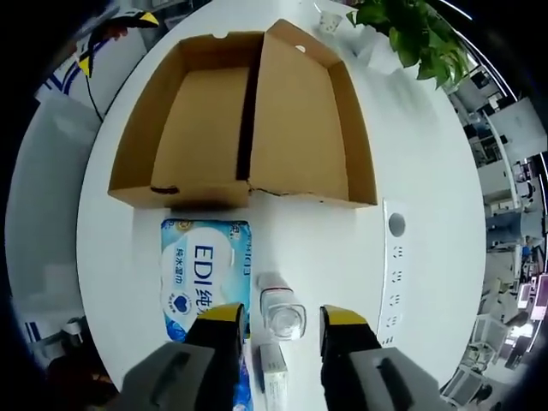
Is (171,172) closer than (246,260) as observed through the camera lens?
No

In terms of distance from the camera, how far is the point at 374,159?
0.267 meters

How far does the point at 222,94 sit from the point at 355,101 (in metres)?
0.219

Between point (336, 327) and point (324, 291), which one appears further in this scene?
point (324, 291)

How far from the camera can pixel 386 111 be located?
0.292m

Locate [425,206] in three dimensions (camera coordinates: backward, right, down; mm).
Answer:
(-279, 288, -31)

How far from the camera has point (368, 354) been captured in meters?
0.052

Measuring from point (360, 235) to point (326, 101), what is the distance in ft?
0.726

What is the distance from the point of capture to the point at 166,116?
0.212 m

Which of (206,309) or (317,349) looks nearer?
(206,309)

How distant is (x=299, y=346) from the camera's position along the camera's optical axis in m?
0.216

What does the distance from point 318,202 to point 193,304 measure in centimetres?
19.6

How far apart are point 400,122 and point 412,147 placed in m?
0.064

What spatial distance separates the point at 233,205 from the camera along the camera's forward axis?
203mm

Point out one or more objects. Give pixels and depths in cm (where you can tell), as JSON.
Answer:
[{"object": "small clear bottle", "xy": [282, 313]}, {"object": "shoe box", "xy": [240, 128], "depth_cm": 23.3}]

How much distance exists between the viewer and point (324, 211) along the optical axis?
24.2cm

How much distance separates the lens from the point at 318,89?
0.772 ft

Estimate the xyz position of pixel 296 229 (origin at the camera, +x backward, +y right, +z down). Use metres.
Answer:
(-0.233, 0.019, 0.009)
